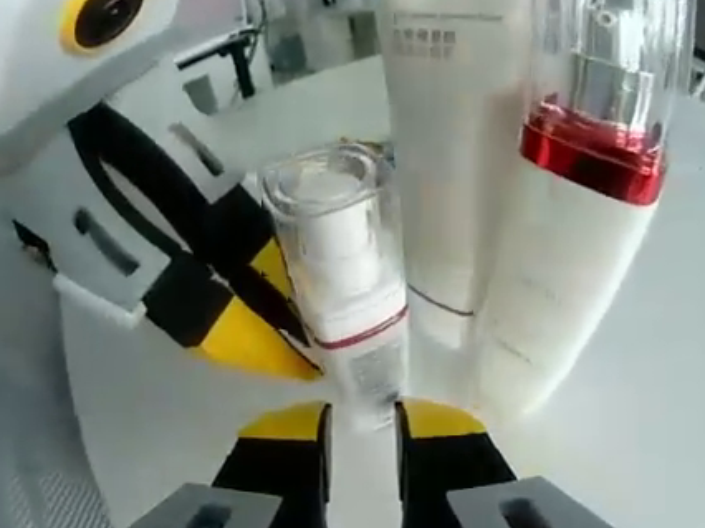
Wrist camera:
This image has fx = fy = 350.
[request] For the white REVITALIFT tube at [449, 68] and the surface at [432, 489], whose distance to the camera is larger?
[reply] white REVITALIFT tube at [449, 68]
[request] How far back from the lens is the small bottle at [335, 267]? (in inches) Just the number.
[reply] 3.1
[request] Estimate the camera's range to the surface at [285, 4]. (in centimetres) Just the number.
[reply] 327.3
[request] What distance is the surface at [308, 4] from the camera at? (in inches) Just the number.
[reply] 126.6
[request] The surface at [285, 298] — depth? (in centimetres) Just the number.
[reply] 11.8
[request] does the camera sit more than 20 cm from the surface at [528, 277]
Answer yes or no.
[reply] No.
